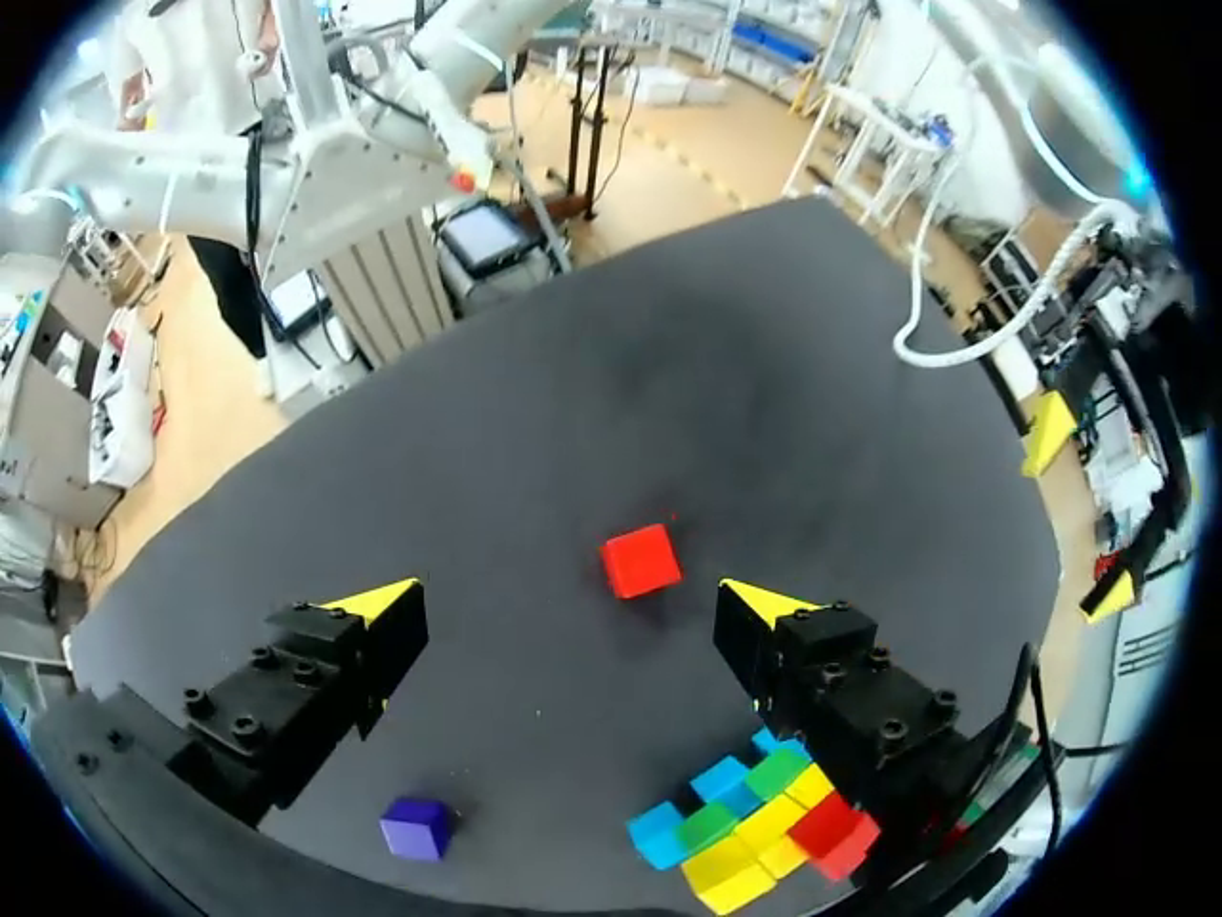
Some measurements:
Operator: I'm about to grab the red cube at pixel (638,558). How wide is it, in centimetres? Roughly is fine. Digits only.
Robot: 3
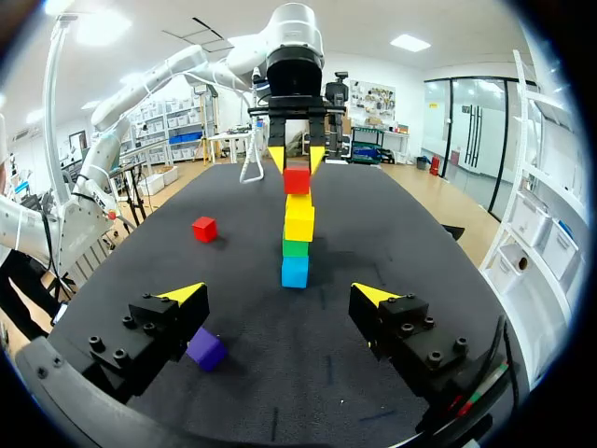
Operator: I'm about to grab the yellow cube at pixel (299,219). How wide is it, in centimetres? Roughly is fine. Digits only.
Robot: 3
